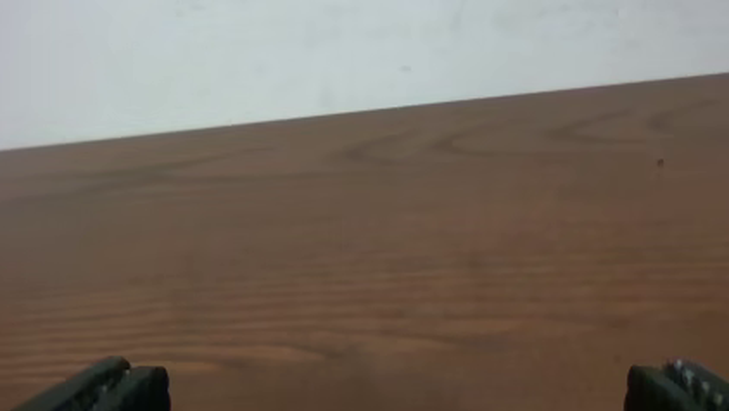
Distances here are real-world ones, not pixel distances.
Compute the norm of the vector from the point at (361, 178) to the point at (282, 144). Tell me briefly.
roughly 4.7 inches
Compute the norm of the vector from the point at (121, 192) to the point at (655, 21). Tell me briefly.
roughly 21.9 inches
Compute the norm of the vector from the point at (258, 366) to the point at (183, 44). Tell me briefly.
roughly 15.1 inches
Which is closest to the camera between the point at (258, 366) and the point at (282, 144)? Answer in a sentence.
That's the point at (258, 366).
